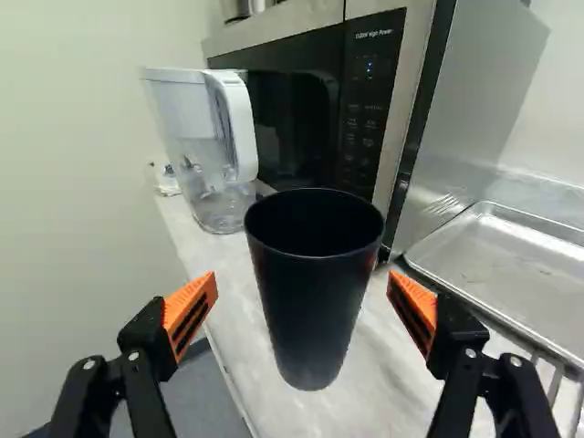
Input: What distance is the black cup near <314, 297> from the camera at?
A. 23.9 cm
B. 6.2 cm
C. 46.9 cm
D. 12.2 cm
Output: D
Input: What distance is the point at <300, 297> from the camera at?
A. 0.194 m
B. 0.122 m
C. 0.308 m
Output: B
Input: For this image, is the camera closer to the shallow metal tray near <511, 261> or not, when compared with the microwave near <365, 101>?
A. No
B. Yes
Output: A
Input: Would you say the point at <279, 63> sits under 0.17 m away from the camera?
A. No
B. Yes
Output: A
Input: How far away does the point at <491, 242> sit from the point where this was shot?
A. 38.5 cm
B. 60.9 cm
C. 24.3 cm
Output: A
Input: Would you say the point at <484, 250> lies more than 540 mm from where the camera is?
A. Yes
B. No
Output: B
